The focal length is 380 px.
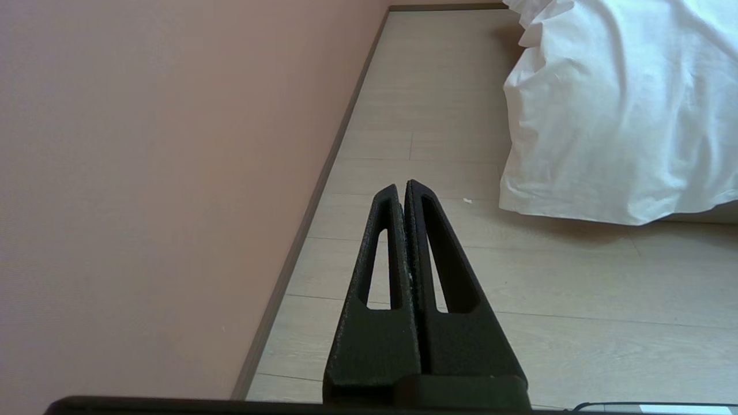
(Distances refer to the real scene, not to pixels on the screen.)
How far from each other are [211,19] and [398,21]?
7.723 ft

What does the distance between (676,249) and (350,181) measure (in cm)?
91.0

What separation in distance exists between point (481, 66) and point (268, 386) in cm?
178.1

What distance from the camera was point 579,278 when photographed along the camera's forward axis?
90.0 cm

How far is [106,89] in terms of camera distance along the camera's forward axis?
387 mm

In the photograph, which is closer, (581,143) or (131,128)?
(131,128)

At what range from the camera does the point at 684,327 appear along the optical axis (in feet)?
2.585

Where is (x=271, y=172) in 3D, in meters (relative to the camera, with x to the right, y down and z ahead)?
(-0.215, -0.085, 0.821)

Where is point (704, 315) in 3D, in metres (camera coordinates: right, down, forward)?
(0.718, 0.226, 0.804)

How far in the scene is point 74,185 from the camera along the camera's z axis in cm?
35.6

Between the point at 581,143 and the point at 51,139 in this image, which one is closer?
the point at 51,139

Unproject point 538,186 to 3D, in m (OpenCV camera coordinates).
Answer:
(0.400, -0.058, 0.901)

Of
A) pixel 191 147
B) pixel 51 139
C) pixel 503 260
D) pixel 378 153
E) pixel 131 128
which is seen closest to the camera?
pixel 51 139

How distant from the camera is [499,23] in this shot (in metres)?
2.463

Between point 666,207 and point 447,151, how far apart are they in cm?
67.8

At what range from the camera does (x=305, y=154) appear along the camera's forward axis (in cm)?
103.9

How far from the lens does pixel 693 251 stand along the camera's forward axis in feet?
3.077

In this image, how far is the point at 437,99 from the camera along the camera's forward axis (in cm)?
167.3

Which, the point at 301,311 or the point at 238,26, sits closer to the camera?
the point at 238,26

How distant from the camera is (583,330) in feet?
2.610

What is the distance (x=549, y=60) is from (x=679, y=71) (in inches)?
9.02

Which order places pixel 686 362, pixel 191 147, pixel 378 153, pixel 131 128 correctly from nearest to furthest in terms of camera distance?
1. pixel 131 128
2. pixel 191 147
3. pixel 686 362
4. pixel 378 153

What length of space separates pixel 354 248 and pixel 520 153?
48.0 centimetres
